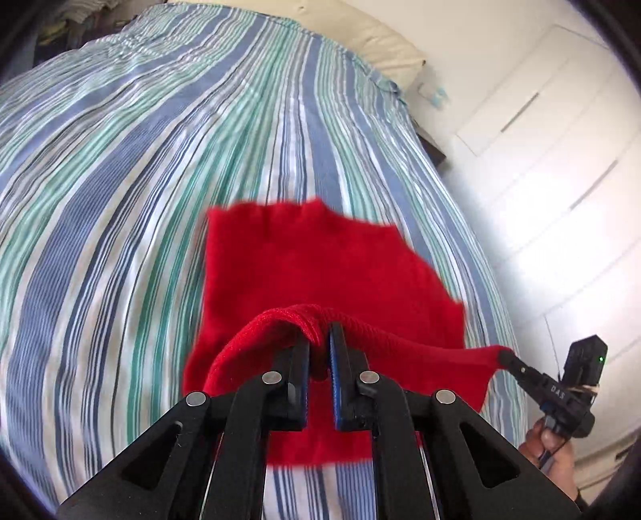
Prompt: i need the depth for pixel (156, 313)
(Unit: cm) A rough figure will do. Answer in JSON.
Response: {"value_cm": 18}

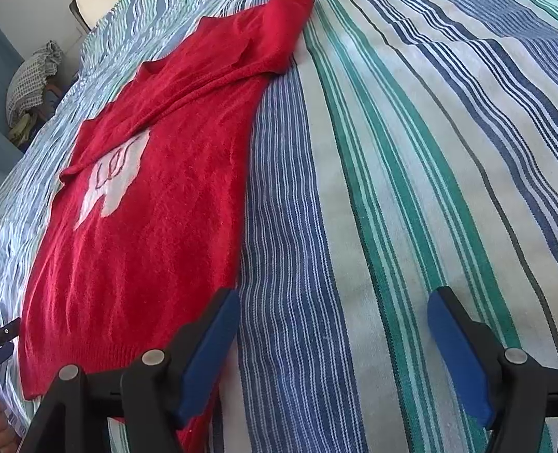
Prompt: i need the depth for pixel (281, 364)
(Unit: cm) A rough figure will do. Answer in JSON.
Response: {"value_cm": 12}

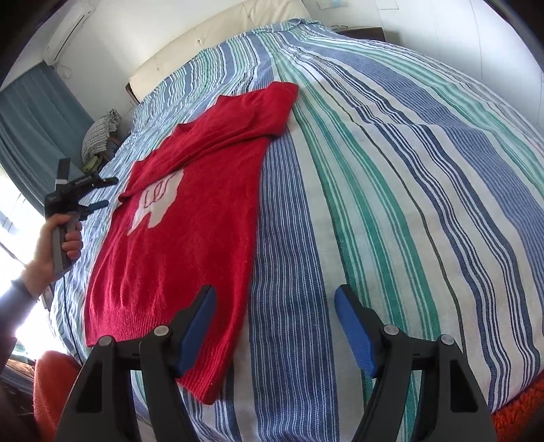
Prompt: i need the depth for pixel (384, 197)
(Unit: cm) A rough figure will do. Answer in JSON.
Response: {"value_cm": 13}

